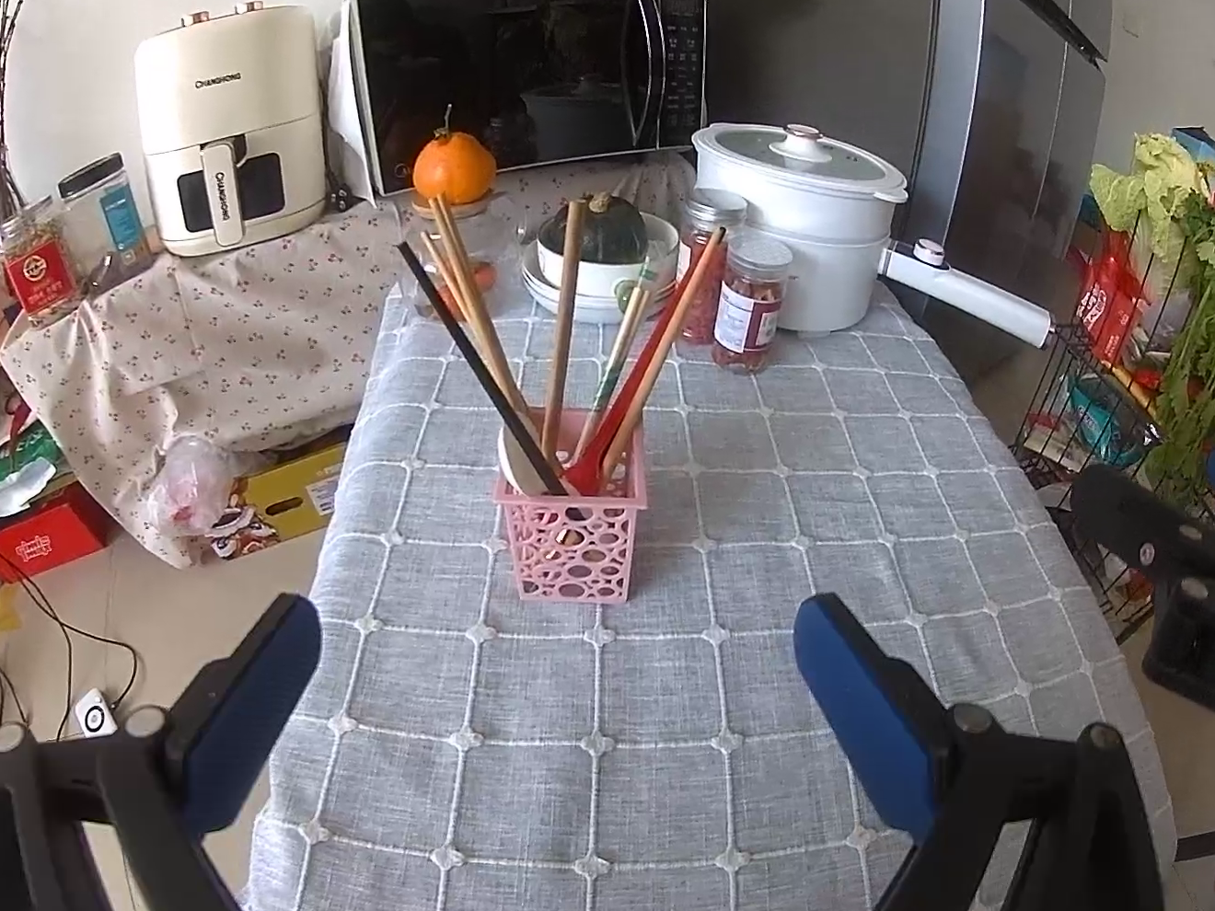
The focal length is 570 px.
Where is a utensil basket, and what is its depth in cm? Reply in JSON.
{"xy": [572, 548], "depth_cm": 30.9}
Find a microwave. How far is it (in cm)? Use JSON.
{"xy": [551, 62], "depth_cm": 55.6}
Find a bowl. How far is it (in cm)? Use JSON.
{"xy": [597, 282], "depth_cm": 52.5}
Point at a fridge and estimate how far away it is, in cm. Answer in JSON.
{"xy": [935, 25], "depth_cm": 43.5}
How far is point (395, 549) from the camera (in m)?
0.376
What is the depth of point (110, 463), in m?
0.611
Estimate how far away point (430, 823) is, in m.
0.238
